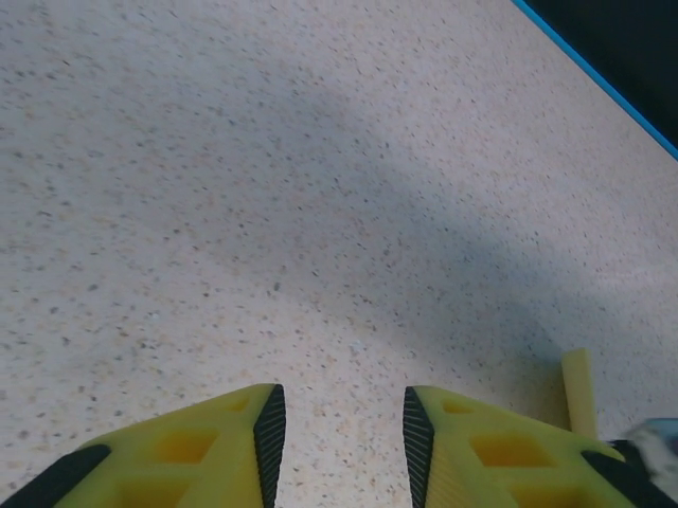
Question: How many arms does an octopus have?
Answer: Eight arms

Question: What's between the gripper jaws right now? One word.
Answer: Nothing

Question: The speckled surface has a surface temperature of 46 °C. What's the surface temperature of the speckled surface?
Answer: 46 °C

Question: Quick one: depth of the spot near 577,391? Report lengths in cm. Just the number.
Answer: 32.3

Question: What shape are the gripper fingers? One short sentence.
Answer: They're wedge-shaped, with cutouts in the sides and flat ridged tips.

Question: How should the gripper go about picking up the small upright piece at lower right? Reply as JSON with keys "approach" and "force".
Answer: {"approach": "move right, line the jaws up across its narrow sides, then close slowly", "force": "light"}

